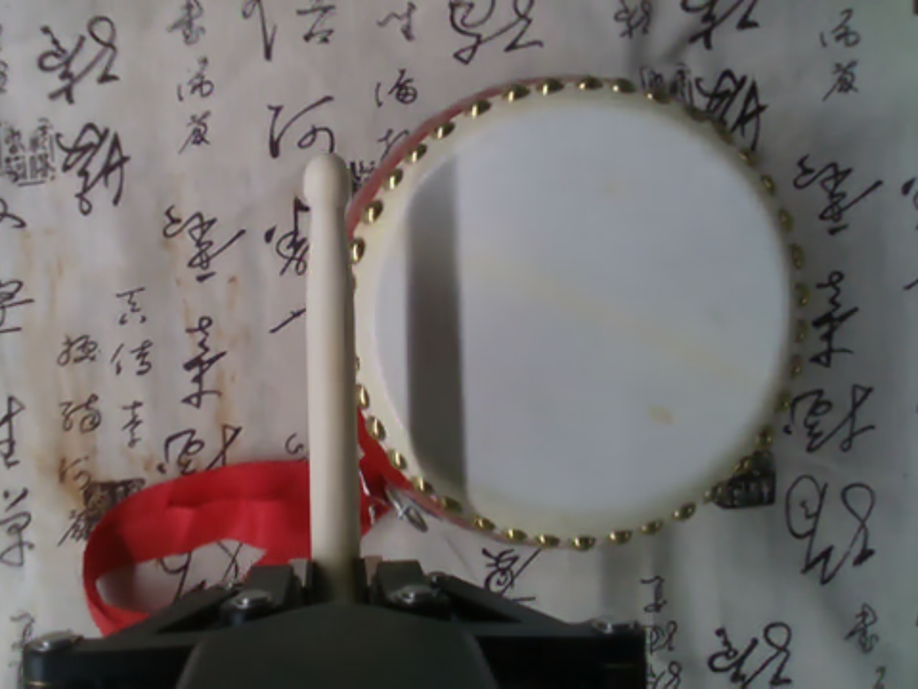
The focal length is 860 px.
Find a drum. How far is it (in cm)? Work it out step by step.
Pixel: (580, 297)
Edge pixels: (565, 79), (594, 544)
Size in pixels = sqrt((594 - 565)^2 + (544 - 79)^2) = 466 px
Real size ≈ 16.3 cm
Distance = focal length * real size / size in pixels = 860 * 16.3 / 466 = 30.1 cm
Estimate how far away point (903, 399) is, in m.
0.407
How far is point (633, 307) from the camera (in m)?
0.295
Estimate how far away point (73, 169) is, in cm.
41.4
